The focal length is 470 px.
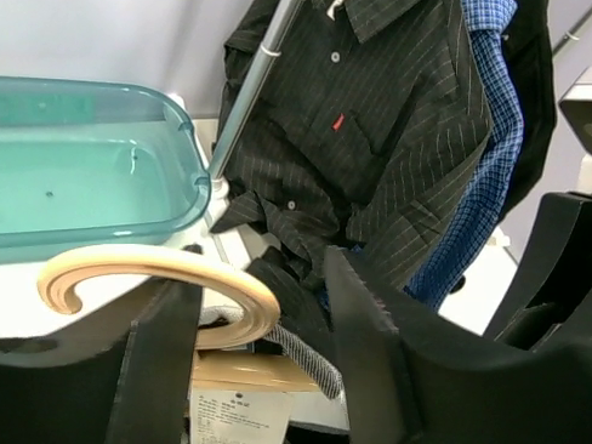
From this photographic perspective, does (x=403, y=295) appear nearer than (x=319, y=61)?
Yes

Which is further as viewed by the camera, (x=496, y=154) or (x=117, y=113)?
(x=117, y=113)

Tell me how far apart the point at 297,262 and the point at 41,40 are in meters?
0.42

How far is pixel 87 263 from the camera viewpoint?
11.3 cm

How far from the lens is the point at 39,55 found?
0.58m

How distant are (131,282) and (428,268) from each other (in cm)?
34.9

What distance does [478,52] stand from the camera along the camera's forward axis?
17.59 inches

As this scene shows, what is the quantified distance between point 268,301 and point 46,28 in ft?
1.93

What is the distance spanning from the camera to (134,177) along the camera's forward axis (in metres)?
0.65

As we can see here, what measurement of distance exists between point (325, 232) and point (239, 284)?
493mm

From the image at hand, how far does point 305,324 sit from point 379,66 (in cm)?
29.4

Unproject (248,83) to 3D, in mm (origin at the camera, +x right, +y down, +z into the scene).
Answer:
(-54, -158, 528)

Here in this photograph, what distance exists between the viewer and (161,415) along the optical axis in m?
0.09

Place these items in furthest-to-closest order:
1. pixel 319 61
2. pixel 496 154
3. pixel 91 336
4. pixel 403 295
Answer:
pixel 319 61 → pixel 496 154 → pixel 403 295 → pixel 91 336

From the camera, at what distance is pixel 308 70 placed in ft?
2.00

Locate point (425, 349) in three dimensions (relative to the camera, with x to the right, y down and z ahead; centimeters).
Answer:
(1.9, 1.9, 7.1)

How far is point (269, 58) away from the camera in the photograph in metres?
0.50

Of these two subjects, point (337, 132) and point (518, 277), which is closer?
point (518, 277)

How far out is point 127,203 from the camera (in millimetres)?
622

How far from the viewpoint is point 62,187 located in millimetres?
597

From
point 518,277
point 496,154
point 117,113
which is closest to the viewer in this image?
point 518,277

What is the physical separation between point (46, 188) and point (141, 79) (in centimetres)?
21.7

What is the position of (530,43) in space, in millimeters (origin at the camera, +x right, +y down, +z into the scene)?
(256, -196, 517)
